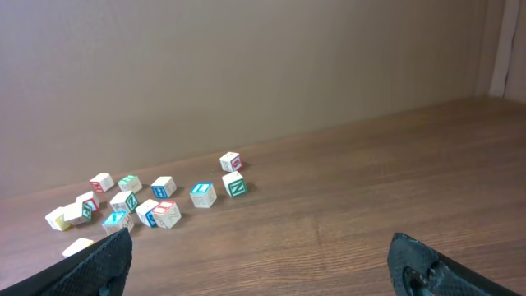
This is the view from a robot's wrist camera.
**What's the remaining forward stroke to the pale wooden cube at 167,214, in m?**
0.258 m

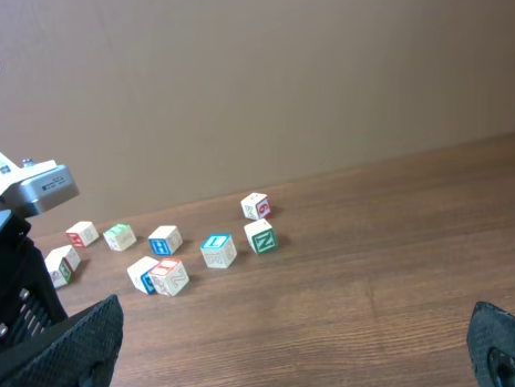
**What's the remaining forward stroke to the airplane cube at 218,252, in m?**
0.291 m

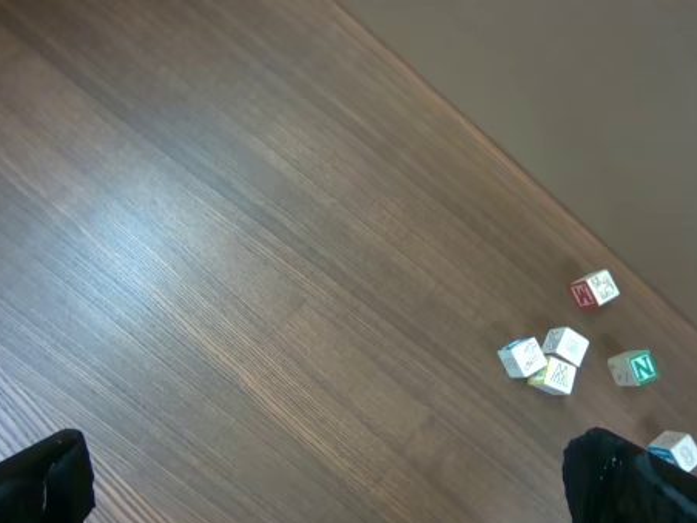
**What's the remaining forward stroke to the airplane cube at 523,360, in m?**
0.336 m

